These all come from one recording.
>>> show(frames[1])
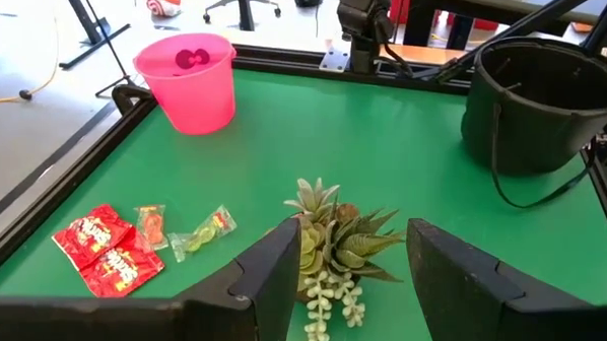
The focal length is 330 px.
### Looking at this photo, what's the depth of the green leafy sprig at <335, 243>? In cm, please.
Approx. 30.1 cm.

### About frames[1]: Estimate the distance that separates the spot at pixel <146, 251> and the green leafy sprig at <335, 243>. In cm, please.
Approx. 24.1 cm.

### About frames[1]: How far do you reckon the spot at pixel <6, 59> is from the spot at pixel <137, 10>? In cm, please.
Approx. 110.4 cm.

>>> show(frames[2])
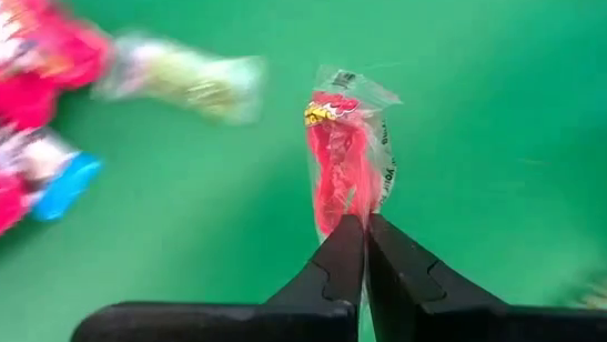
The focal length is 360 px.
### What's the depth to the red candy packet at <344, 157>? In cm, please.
Approx. 10.8 cm.

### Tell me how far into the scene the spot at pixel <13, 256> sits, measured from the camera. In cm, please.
Approx. 17.1 cm.

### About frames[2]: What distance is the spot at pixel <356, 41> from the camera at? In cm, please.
Approx. 19.3 cm.

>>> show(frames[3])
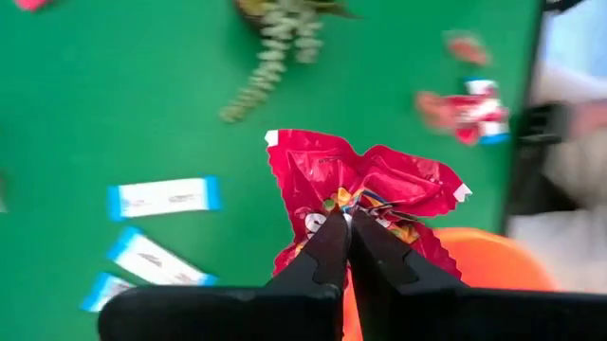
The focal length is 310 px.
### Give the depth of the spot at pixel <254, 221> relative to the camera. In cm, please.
Approx. 31.7 cm.

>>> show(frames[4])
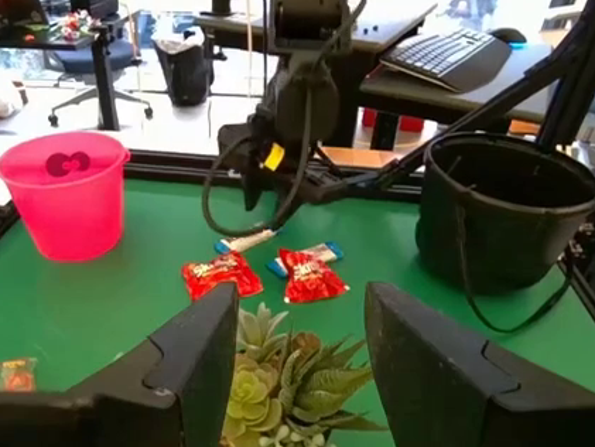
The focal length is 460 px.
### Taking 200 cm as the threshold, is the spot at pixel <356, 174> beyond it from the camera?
No.

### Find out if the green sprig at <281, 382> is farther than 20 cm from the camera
Yes.

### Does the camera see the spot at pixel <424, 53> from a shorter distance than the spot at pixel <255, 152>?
No.

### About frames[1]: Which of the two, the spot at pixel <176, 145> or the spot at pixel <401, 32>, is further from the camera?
The spot at pixel <401, 32>.

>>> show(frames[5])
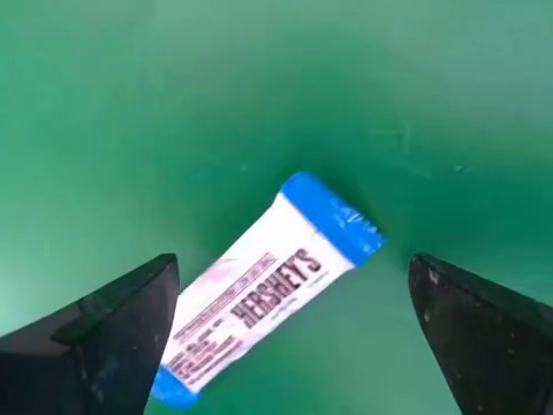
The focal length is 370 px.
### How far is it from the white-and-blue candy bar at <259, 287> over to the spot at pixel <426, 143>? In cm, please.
Approx. 6.1 cm.

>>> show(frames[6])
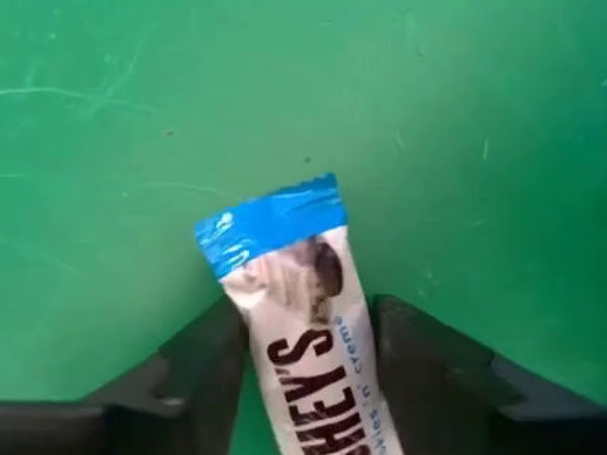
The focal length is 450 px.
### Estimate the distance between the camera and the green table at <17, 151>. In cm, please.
Approx. 10.4 cm.

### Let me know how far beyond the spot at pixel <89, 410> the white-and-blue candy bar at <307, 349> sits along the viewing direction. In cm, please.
Approx. 5.5 cm.

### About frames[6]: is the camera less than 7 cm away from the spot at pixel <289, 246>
No.

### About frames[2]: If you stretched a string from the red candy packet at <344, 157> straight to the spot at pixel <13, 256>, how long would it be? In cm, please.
Approx. 16.7 cm.

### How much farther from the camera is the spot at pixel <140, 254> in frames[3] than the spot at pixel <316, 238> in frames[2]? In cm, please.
10.1 cm.

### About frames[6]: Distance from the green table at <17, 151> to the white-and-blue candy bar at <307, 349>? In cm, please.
Approx. 8.6 cm.

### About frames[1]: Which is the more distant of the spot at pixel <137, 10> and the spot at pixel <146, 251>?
The spot at pixel <137, 10>.

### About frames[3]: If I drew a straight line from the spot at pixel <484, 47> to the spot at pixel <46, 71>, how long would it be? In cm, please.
Approx. 50.3 cm.

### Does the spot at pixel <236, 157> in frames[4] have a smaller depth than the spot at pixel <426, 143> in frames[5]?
No.

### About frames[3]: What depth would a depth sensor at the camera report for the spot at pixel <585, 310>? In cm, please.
Approx. 3.3 cm.

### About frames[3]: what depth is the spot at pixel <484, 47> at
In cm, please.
Approx. 40.5 cm.

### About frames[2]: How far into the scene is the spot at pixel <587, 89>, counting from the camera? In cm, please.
Approx. 20.5 cm.

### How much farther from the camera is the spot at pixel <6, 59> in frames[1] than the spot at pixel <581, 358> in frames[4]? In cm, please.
207.7 cm.

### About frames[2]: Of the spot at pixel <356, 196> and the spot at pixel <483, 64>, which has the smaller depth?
The spot at pixel <356, 196>.

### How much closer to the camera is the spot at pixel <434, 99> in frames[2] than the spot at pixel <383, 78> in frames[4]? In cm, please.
79.9 cm.

